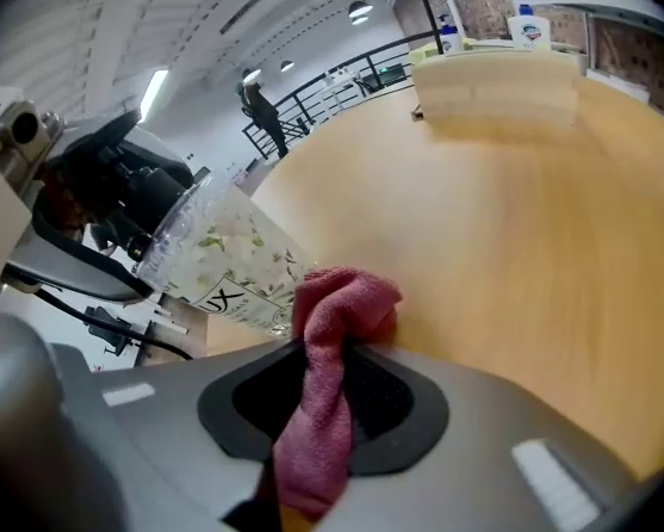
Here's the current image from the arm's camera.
the red cloth at (337,308) distance from lens: 10 centimeters
Euclidean pixel (234,174)–the red cloth at (337,308): 506 centimeters
camera depth of pixel (182,141): 286 centimeters
pixel (461,187) or pixel (209,168) farther away: pixel (209,168)
nearer item, pixel (234,174) vs pixel (446,223): pixel (446,223)
pixel (204,131) depth estimate: 309 centimeters
